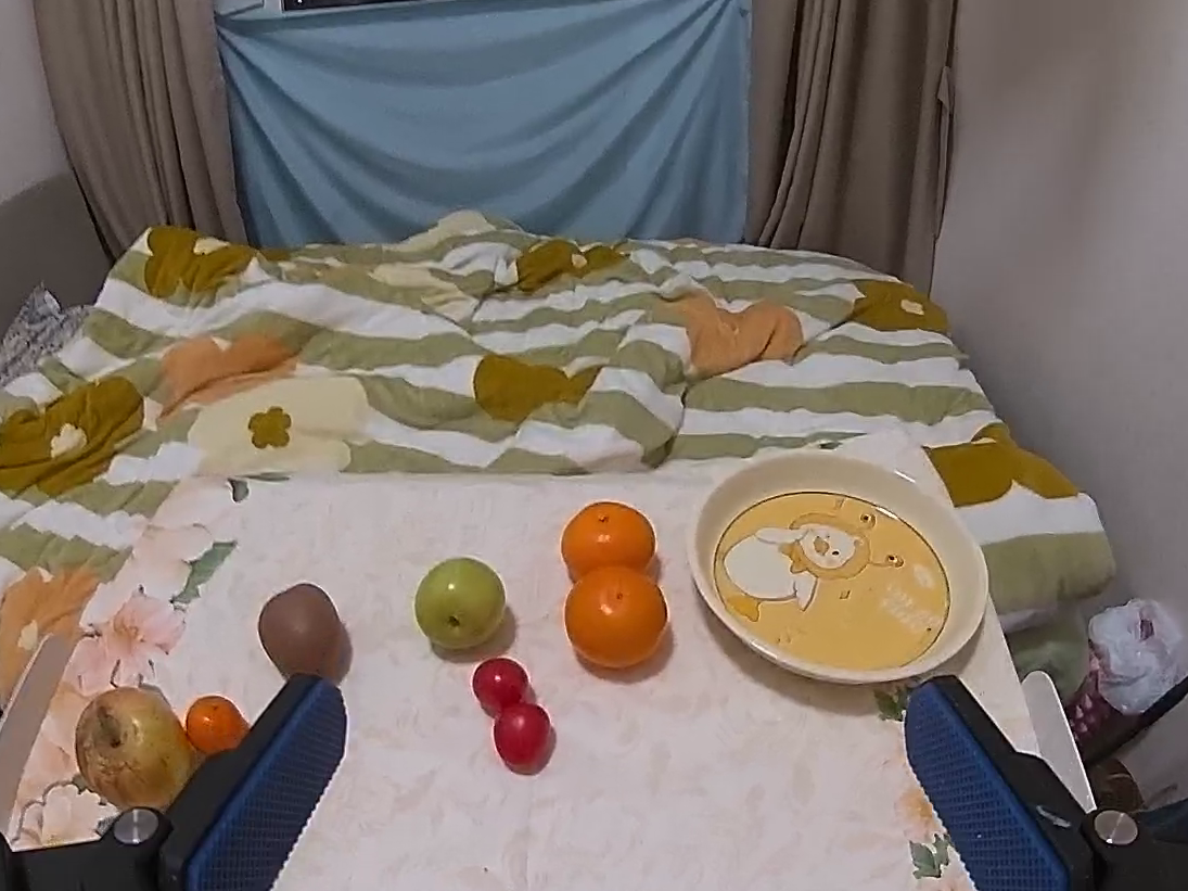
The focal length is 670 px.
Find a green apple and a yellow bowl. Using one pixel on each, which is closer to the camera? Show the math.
Green apple: at (460, 603), depth ≈ 36.7 cm
Yellow bowl: at (838, 582), depth ≈ 42.4 cm
Compare the depths: 36.7 < 42.4
Closer: green apple
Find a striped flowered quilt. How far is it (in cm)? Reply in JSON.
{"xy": [458, 363], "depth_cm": 92.0}
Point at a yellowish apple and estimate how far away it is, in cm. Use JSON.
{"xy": [132, 748], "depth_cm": 26.6}
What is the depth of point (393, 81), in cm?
130.9
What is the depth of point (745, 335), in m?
1.018
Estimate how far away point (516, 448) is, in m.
0.753
